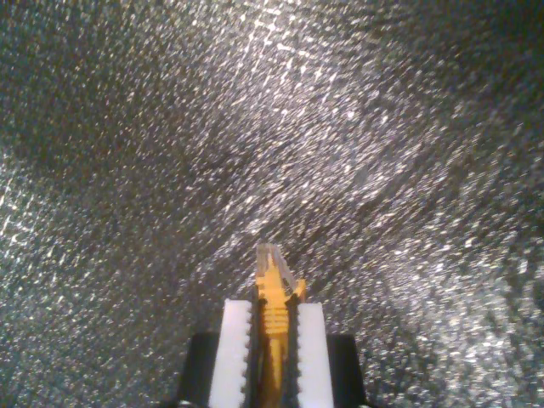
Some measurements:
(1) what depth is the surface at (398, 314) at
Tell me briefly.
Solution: 268 millimetres or so.
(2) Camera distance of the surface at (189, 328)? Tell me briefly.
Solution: 286 millimetres.
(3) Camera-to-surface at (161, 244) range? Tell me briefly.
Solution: Looks like 294 millimetres.
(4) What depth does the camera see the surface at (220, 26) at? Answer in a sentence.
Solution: The surface at (220, 26) sits about 303 millimetres away.
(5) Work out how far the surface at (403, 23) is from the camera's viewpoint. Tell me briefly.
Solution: Looks like 287 millimetres.
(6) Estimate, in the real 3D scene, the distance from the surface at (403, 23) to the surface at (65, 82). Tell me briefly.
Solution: Around 201 millimetres.
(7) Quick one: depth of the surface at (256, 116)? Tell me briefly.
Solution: Looks like 295 millimetres.
